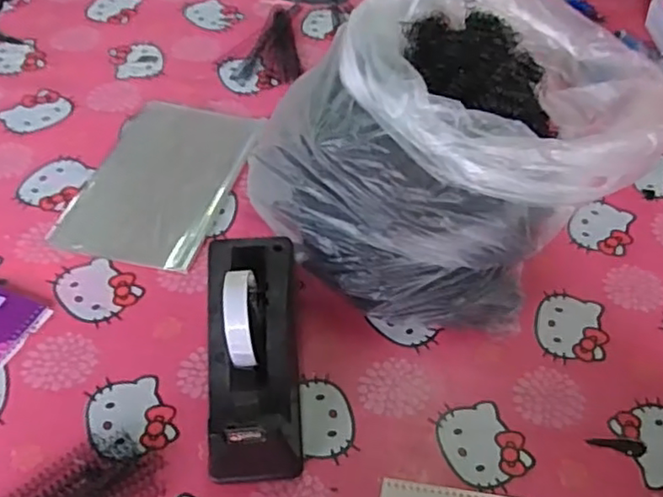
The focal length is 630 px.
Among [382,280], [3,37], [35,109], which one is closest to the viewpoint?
[382,280]

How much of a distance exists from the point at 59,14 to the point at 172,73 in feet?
0.832

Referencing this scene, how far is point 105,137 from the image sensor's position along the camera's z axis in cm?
86.9

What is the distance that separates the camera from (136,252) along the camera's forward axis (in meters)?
0.725

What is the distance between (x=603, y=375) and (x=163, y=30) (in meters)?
0.815

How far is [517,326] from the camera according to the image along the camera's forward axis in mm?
637

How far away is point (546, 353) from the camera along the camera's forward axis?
620 mm

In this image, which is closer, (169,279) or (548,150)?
(548,150)

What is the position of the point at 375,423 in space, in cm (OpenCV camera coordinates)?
(4.1, 16.3, 57.8)

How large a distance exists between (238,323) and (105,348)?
0.199 meters

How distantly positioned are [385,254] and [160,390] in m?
0.250

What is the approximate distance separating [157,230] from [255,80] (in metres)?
0.305

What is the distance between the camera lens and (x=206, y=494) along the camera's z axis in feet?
1.785

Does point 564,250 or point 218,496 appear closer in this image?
point 218,496

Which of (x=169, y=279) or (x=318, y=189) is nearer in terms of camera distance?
(x=318, y=189)

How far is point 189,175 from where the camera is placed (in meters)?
0.794

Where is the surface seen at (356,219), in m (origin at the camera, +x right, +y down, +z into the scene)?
(0.025, -0.026, 0.598)

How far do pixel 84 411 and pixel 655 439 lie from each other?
535mm

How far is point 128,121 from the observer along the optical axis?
35.08 inches

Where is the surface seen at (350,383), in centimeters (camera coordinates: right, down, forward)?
(1.9, 13.1, 60.4)

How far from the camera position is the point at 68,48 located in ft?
3.340

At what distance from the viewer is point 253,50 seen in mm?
982

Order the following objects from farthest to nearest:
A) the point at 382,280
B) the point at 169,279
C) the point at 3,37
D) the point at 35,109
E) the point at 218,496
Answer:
the point at 3,37 > the point at 35,109 > the point at 169,279 > the point at 382,280 > the point at 218,496
